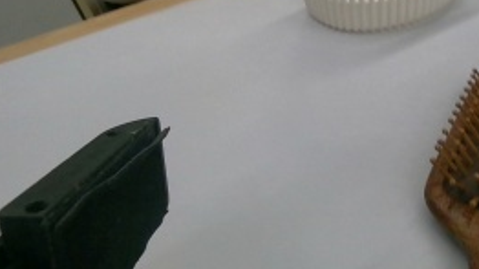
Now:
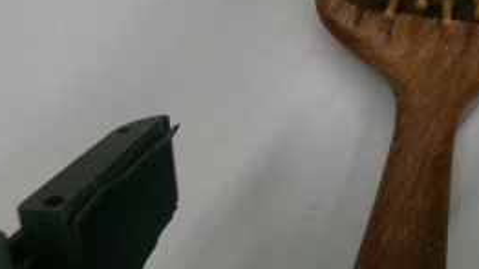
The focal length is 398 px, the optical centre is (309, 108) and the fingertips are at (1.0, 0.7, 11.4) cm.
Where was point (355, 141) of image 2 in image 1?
out of view
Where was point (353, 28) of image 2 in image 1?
[447, 211]
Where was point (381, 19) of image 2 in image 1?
[466, 209]
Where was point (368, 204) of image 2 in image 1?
out of view
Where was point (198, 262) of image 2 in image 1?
out of view
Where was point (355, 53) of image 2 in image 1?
[444, 227]
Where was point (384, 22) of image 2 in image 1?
[468, 212]
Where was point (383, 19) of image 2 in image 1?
[467, 209]
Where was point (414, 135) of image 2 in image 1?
out of view
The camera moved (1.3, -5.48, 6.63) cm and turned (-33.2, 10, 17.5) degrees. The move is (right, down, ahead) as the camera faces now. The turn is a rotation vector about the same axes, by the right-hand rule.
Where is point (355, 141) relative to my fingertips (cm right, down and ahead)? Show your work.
Same point in image 1: out of view, so can't triangulate
Estimated depth ≈ 13.0 cm
Right of the camera = (x − centre x) × depth / focal length = (355 − 309) × 13.0 / 398 = 1.5 cm
Down from the camera = (y − centre y) × depth / focal length = (141 − 108) × 13.0 / 398 = 1.1 cm
Offset = (right, down, depth) − fingertips = (1.5, 1.1, 13.0) − (1.0, 0.7, 11.4) = (0.5, 0.4, 1.6) cm
Between the fingers? maybe
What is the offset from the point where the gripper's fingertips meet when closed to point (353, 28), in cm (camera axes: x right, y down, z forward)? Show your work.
Same point in image 1: (447, 211)
Lens distortion: small
Corrected for the turn = (447, 211) rotated by (33.2, -10, -17.5) degrees = (365, -60)
Parallax in y = -60 − 28 = -88 px
Pixels from centre = -60 − 108 = -168 px
Depth = (focal length × move down − pixels from centre × move ahead) / parallax = (398 × (-5.48) − (-168) × 6.63) / (-88) = (-2181.04 − (-1113.84)) / (-88) = -1067.2 / (-88) = 12.1 cm
Right of the camera = (x − centre x) × depth / focal length = (353 − 309) × 12.1 / 398 = 1.3 cm
Down from the camera = (y − centre y) × depth / focal length = (28 − 108) × 12.1 / 398 = -2.4 cm
Offset = (right, down, depth) − fingertips = (1.3, -2.4, 12.1) − (1.0, 0.7, 11.4) = (0.3, -3.1, 0.7) cm
Between the fingers? no
